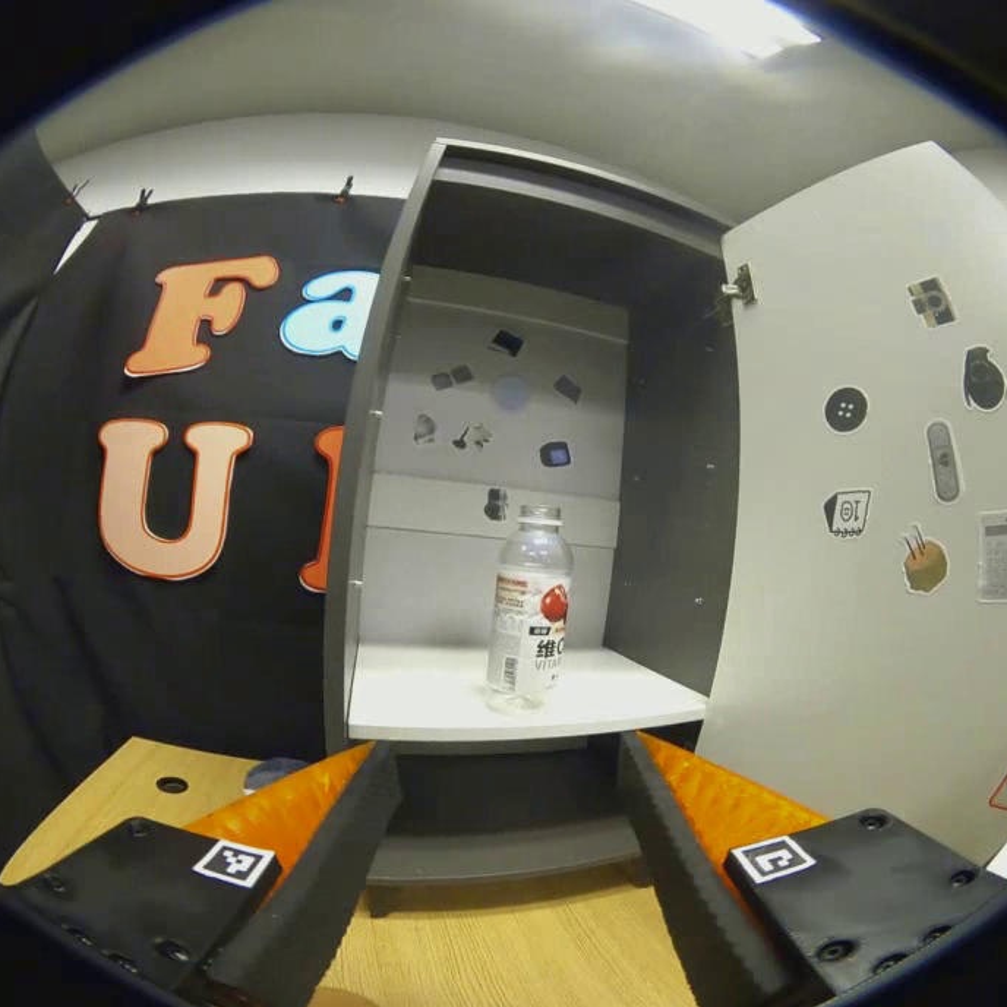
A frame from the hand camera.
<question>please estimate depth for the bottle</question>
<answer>It's about 39.4 cm away.</answer>
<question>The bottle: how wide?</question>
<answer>Maybe 6.2 cm.</answer>
